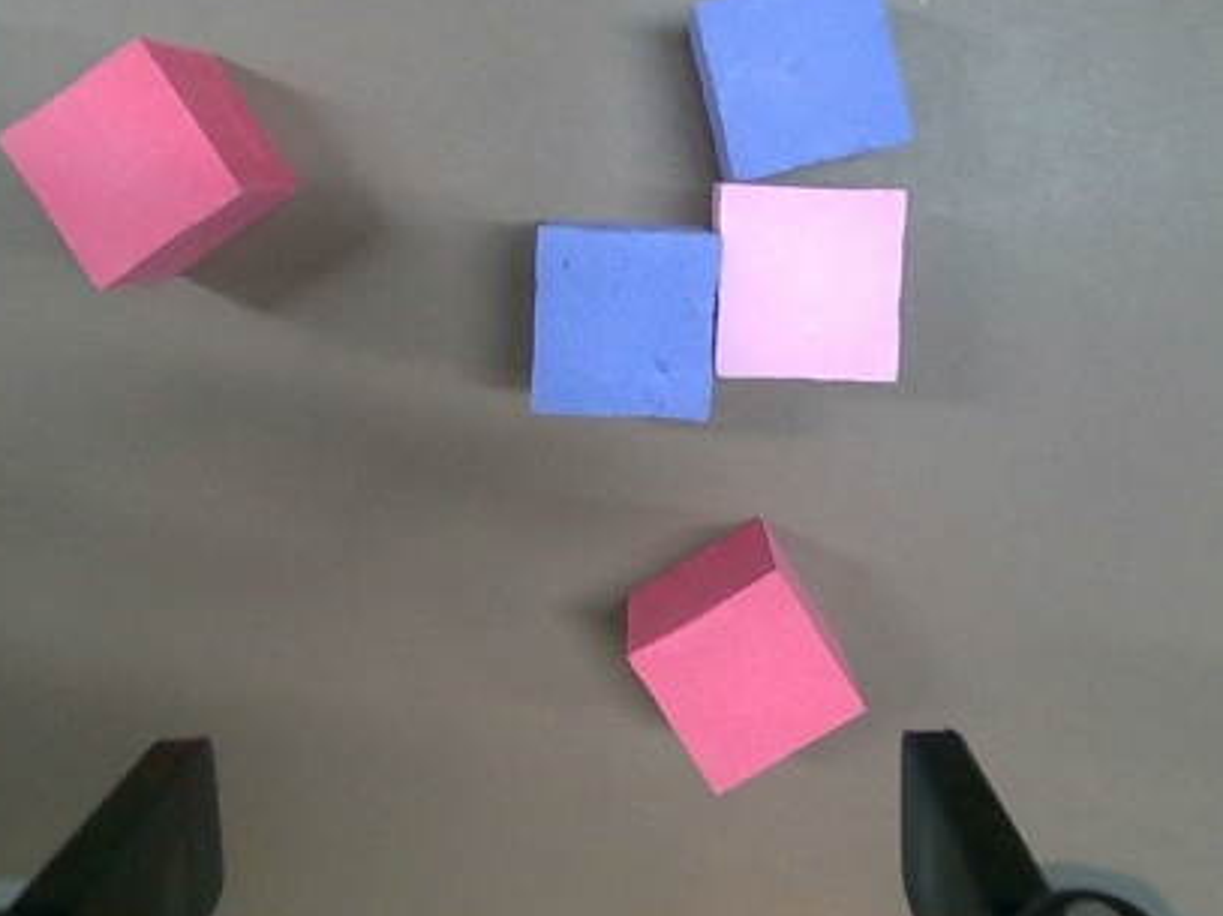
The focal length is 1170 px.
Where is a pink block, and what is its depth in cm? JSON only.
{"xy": [145, 157], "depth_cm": 36.9}
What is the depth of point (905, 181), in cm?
42.3
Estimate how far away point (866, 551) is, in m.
0.443
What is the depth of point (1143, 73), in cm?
41.5
